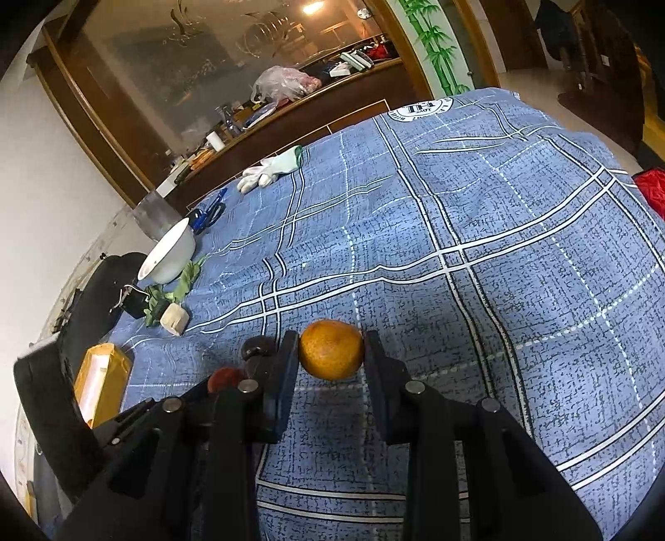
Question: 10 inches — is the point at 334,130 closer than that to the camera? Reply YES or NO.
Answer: NO

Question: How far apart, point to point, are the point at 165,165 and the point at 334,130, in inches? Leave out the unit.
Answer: 36.4

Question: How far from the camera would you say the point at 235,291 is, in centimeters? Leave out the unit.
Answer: 25.6

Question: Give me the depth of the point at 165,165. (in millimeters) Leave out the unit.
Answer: 1036

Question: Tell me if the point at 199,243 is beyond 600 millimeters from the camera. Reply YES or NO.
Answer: NO

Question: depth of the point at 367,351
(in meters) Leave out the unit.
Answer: 0.104

